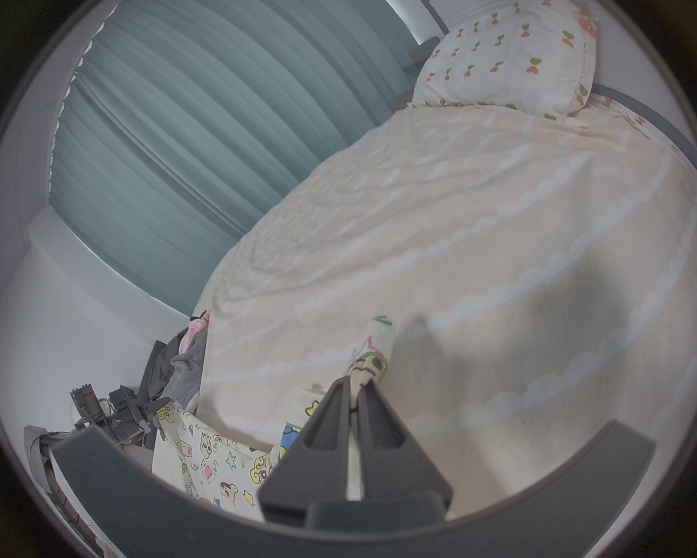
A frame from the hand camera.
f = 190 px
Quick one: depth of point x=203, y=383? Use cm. Maybe 36.4 cm.
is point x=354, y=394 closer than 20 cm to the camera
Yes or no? yes
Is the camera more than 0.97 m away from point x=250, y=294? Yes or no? no
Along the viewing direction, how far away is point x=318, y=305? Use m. 0.245 m, roughly.
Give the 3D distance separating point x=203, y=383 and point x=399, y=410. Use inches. Looks like 19.6 in.
